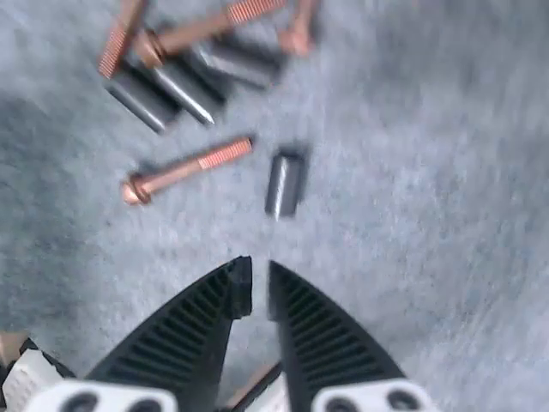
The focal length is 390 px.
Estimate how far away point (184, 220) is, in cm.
23.1
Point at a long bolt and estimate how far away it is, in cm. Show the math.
Pixel: (138, 189)
Opposite edges: (122, 195), (249, 151)
Size in pixels = √((249 - 122)² + (195 - 151)²) = 134 px
Actual size ≈ 7.2 cm
Distance from the camera = focal length · actual size / size in pixels = 390 · 7.2 / 134 = 21.0 cm
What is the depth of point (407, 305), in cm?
25.1
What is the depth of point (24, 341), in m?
0.267
